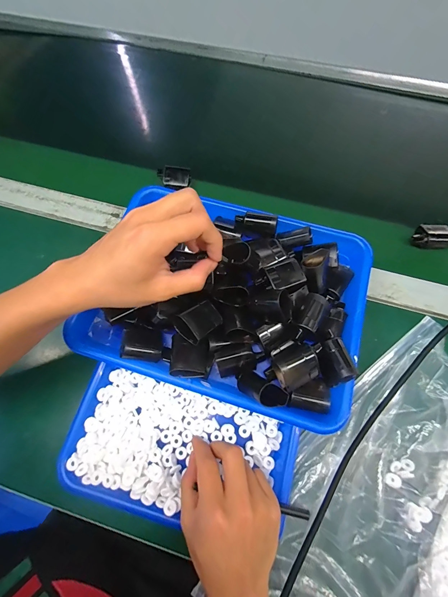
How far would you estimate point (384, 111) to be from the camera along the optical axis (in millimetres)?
590

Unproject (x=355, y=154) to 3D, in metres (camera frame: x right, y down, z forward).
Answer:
(0.310, -0.340, 0.671)

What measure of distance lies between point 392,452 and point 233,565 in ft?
0.666

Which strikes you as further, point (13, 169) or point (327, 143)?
point (327, 143)

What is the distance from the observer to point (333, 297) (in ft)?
1.144

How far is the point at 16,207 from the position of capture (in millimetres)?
478

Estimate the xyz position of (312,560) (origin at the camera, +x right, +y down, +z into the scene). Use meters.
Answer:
(0.091, 0.270, 0.293)

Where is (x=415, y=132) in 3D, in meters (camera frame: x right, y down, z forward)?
(0.387, -0.336, 0.576)

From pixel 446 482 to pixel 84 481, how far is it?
392 millimetres

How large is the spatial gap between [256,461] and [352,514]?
11.1 centimetres

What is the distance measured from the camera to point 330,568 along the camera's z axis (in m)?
0.291

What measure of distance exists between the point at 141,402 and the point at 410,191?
683 mm

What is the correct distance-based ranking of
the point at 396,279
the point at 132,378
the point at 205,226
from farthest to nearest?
the point at 396,279
the point at 132,378
the point at 205,226

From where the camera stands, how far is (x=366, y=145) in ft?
2.112

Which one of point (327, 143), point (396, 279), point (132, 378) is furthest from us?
point (327, 143)

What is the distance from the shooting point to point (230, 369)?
0.323 m

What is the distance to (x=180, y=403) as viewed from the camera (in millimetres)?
344

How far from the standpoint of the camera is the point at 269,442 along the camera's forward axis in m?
0.329

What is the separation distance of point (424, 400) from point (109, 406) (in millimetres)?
370

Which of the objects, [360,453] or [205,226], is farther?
[360,453]

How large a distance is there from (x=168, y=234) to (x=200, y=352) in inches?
5.95

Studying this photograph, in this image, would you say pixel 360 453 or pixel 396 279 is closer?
pixel 360 453

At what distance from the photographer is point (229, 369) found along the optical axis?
322 mm
